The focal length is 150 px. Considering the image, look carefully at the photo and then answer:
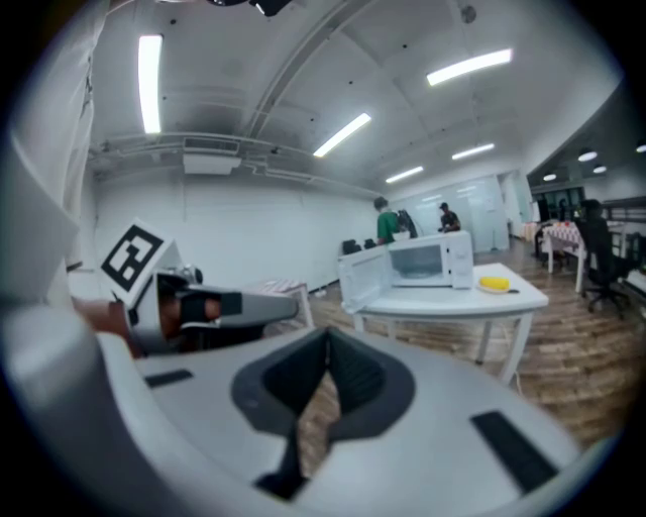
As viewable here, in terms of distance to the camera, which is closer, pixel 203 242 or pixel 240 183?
pixel 203 242

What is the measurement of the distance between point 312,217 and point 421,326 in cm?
339.3

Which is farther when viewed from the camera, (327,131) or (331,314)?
(327,131)

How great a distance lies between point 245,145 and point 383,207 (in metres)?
2.795

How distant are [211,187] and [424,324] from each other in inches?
162.56

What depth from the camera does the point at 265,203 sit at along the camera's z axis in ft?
10.449

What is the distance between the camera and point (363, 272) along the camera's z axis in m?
0.694

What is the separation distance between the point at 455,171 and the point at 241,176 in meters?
6.343

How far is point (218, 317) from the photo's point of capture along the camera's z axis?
112 millimetres

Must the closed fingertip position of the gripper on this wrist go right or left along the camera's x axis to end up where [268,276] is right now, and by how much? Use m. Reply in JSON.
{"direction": "left", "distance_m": 1.199}

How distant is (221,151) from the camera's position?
1887mm

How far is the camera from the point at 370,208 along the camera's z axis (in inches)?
228.54

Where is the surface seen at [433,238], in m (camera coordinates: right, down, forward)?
(0.516, -0.076, 0.643)

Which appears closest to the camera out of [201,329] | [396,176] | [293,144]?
[201,329]

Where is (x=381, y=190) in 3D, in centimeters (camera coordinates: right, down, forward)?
(234.3, -275.5, 602.7)

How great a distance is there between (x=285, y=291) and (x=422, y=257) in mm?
1182

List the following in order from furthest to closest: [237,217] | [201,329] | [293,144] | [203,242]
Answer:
1. [293,144]
2. [237,217]
3. [203,242]
4. [201,329]

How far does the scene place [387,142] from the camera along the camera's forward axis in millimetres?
3747

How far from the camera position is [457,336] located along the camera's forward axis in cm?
107.7

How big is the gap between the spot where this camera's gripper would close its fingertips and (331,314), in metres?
2.414

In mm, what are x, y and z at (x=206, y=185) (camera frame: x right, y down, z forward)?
(-2358, -1365, 2386)

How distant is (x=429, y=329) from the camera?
1345 millimetres

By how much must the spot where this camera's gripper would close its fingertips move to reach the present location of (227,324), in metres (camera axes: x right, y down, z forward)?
(-0.081, 0.009, 0.008)

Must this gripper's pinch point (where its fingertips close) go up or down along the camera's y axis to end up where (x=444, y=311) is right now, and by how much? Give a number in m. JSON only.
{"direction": "down", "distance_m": 0.162}

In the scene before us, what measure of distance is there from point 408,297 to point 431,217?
5616mm

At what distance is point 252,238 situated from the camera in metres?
2.937

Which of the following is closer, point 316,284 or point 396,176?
point 316,284
